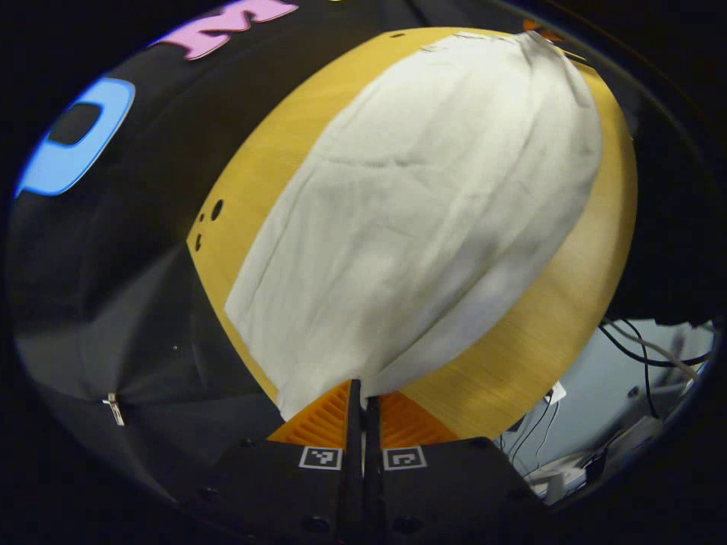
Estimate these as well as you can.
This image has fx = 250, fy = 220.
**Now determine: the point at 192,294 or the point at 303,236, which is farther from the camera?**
The point at 192,294

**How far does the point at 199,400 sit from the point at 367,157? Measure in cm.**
Roughly 67.4 centimeters

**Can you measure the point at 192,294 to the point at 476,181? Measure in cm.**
Roughly 74.7 centimeters

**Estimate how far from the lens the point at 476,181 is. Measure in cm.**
Roughly 15.9 centimeters

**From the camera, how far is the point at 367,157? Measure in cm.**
Roughly 24.0 centimeters

